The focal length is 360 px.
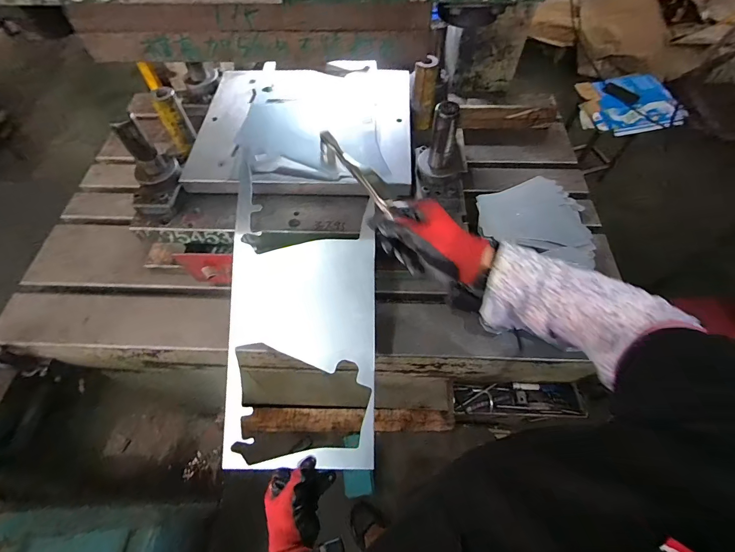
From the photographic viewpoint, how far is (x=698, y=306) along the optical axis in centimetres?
131.8

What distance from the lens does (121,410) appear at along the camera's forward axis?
161.4 cm

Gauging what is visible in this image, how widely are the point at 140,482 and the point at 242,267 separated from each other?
1.46 meters

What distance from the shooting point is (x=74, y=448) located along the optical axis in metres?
1.49

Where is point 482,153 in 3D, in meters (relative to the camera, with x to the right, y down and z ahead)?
(0.311, -0.331, 0.961)

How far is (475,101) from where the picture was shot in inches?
40.99

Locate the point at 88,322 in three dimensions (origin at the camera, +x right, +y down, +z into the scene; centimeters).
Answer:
(-54.6, 9.1, 69.7)

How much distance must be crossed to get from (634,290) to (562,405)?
58.8cm

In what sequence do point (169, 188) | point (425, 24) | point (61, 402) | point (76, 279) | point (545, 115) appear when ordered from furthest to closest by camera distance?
1. point (61, 402)
2. point (545, 115)
3. point (76, 279)
4. point (169, 188)
5. point (425, 24)

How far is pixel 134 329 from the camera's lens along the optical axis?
2.365ft

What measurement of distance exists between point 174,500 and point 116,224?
1256mm

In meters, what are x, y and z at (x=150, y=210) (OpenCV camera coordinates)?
(-0.377, -0.113, 0.617)

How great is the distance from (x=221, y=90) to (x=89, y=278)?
49.2 centimetres

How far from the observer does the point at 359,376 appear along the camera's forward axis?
56.4 cm

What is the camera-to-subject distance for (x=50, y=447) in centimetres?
144.2

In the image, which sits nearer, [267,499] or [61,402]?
[267,499]

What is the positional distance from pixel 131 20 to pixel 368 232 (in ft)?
1.27

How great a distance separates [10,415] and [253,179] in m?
1.56

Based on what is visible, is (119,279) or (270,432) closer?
(119,279)

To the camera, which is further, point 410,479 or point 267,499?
point 410,479

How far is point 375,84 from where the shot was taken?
0.77 m

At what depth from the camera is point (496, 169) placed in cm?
95.8

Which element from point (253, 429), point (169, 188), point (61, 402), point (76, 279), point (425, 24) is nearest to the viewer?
point (425, 24)
